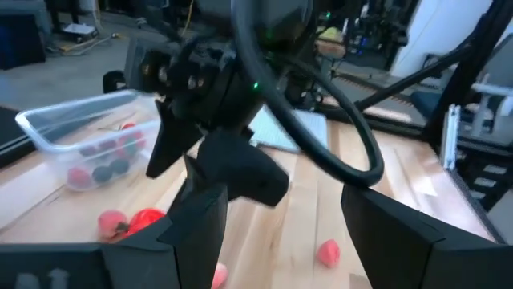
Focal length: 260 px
Q1. Tell me how much farther the gripper must advance to line up with the tupperware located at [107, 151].
A. 21.5 cm
B. 12.4 cm
A1. A.

Q2. Tell me how much farther the gripper must advance to line up with the red fruit located at [113, 220].
A. 23.8 cm
B. 9.7 cm
C. 15.2 cm
A2. C.

Q3. Tell me how much farther the gripper must advance to line up with the pink fruit located at [329, 253].
A. 15.4 cm
B. 24.0 cm
A3. A.

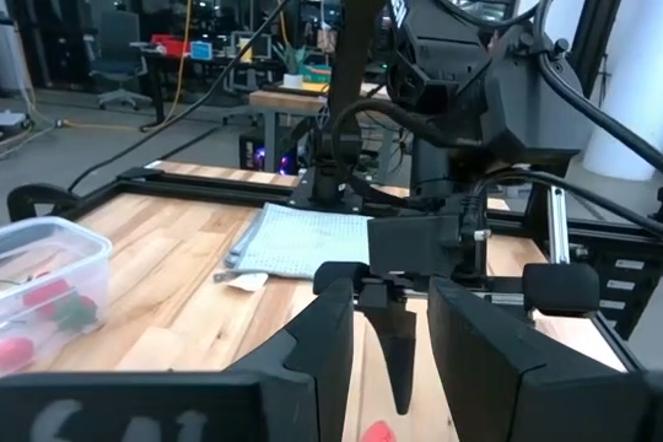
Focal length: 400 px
Q4. Tell me how much farther the gripper must advance to line up with the red cherry located at [10, 354].
A. 17.6 cm
B. 11.7 cm
A4. A.

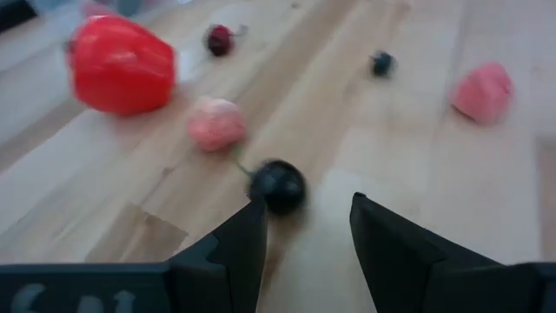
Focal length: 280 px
Q5. Tell me how much farther the gripper must advance to line up with the pink ball located at [483, 92].
A. 5.0 cm
B. 3.3 cm
C. 7.6 cm
A5. A.

